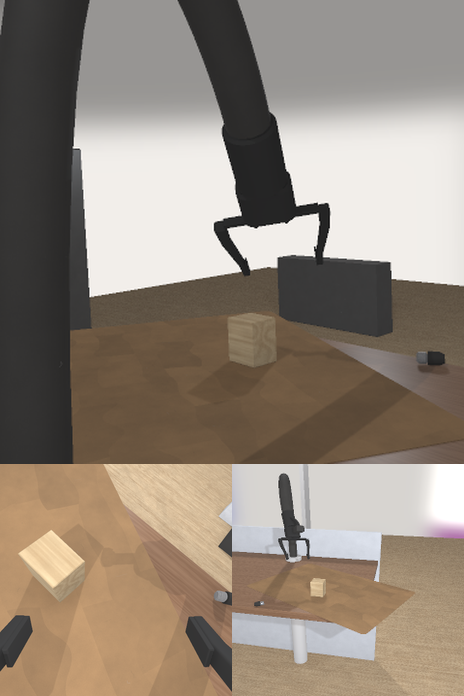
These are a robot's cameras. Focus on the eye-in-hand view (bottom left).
the plug at 228,598 depth from viewpoint = 264 mm
the block at 54,565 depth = 190 mm
the point at 84,580 depth from viewpoint = 252 mm
the point at 142,664 distance from lens = 231 mm
